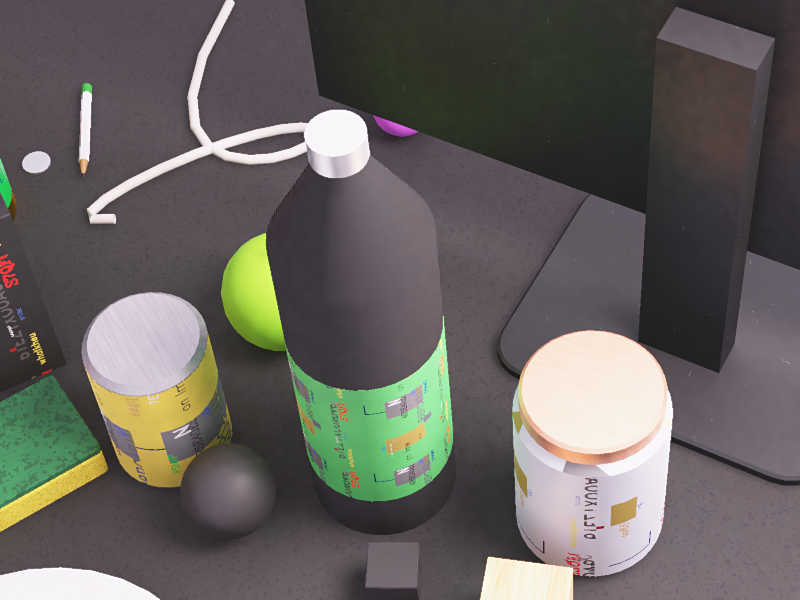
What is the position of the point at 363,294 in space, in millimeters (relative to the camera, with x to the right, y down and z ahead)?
(-18, -3, 910)

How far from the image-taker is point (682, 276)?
108.3 cm

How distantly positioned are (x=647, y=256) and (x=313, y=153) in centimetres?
28.8

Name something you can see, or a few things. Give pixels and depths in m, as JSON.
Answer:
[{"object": "pencil", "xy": [85, 127], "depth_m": 1.306}, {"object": "coin", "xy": [36, 162], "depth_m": 1.296}]

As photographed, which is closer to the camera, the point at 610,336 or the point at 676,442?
the point at 610,336

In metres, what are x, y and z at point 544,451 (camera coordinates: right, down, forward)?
(0.078, 0.082, 0.983)

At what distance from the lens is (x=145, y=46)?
1.361 meters

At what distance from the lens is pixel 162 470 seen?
3.630 ft

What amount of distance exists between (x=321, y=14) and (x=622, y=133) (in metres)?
0.201

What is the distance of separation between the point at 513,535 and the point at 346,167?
0.312 metres

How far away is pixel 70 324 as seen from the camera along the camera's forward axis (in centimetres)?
120.9

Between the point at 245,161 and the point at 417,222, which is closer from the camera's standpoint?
the point at 417,222

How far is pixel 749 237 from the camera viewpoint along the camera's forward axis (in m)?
1.067

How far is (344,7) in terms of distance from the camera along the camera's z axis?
109.6 cm

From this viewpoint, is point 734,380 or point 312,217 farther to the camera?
point 734,380

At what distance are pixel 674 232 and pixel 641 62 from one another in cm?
10.9

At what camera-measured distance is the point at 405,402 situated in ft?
3.257

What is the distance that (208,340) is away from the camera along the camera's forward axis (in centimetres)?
106.6
